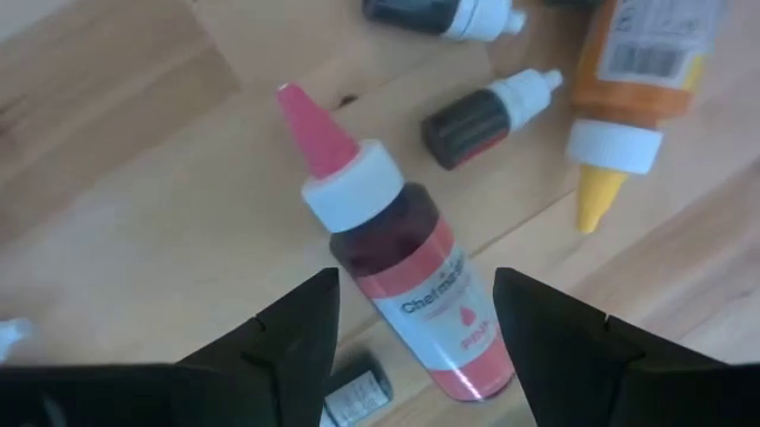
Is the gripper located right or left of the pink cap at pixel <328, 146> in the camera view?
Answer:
Right.
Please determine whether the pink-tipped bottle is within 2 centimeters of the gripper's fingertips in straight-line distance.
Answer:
Yes.
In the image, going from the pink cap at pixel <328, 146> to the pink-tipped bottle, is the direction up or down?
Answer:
Down.
